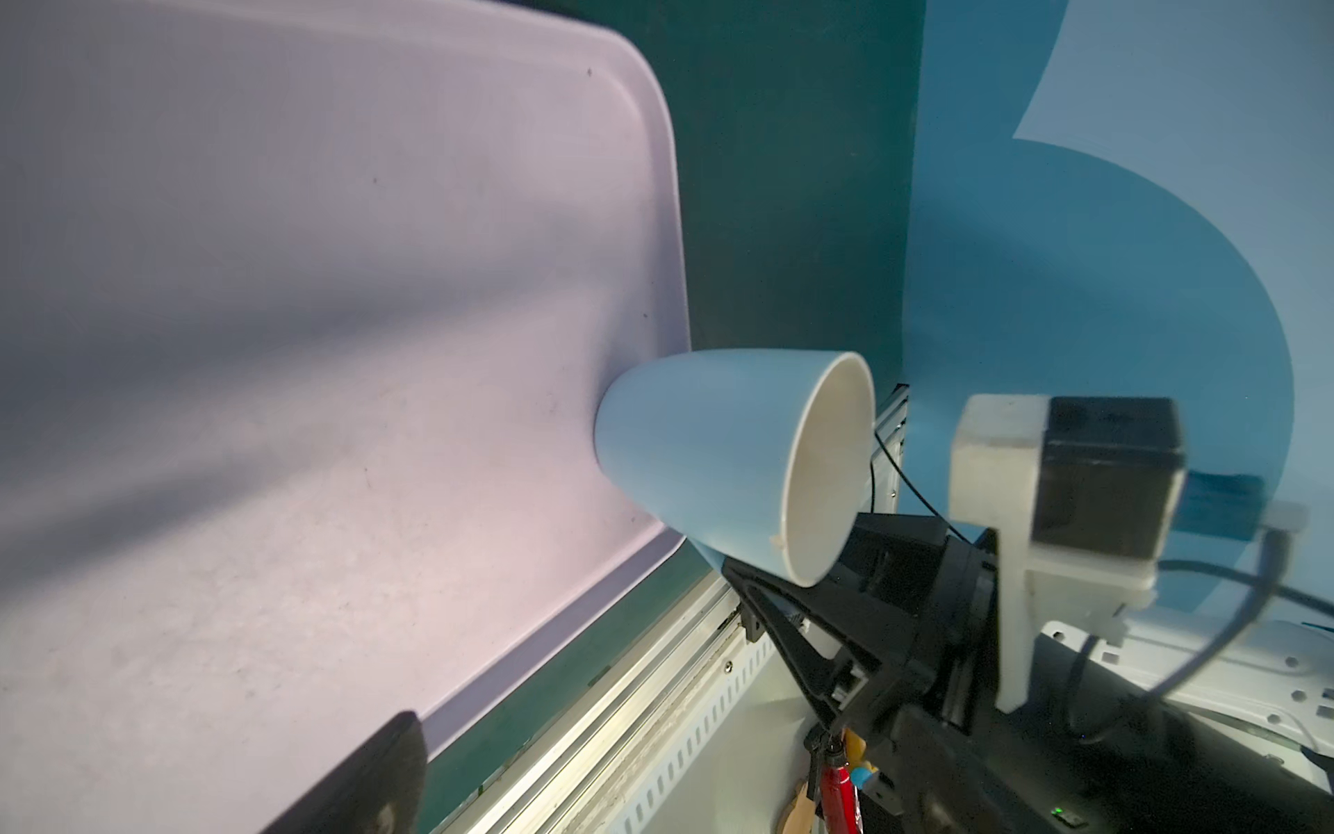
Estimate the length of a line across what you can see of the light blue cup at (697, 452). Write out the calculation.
Physical size ≈ 12.1 cm
Endpoints: (595, 439), (865, 474)
Size in pixels = sqrt((865 - 595)^2 + (474 - 439)^2) = 272 px
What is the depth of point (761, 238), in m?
0.294
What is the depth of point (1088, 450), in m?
0.120
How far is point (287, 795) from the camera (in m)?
0.149
